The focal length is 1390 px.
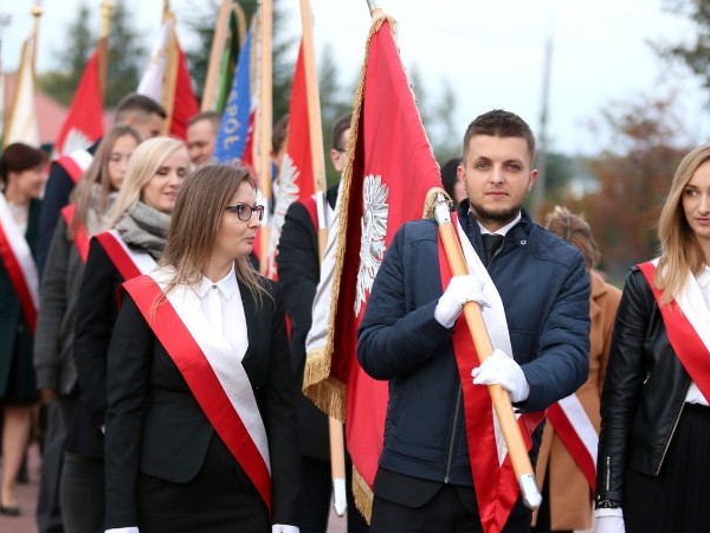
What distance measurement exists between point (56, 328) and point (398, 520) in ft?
10.3

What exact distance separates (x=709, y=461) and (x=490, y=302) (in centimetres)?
102

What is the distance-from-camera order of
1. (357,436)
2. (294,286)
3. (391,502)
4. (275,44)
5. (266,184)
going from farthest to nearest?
(275,44) > (266,184) > (294,286) > (357,436) > (391,502)

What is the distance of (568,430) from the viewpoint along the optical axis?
5.77 m

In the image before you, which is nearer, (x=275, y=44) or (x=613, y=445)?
(x=613, y=445)

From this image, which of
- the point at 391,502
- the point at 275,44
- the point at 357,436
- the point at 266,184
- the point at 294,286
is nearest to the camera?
the point at 391,502

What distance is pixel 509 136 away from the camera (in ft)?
13.8

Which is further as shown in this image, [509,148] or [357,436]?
[357,436]

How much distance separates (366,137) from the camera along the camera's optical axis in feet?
17.7

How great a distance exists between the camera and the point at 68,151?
11.1 metres

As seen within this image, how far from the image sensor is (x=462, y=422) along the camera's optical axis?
4.03 m

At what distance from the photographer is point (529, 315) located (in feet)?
13.6

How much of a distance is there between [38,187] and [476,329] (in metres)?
5.27

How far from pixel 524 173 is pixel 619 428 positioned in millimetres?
935

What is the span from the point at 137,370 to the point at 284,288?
196cm

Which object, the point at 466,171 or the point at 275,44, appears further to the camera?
the point at 275,44

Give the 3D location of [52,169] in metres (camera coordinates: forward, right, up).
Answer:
(7.93, -1.72, 0.55)

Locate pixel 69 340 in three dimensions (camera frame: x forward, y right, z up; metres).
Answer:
(6.67, -1.37, -0.35)

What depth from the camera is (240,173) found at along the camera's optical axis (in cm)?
459

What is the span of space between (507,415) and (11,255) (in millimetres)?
5346

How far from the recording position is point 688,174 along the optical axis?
15.3 feet

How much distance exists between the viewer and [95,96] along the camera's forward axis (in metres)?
11.1

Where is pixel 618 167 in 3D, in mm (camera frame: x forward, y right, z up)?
(38284, 7262, 2725)
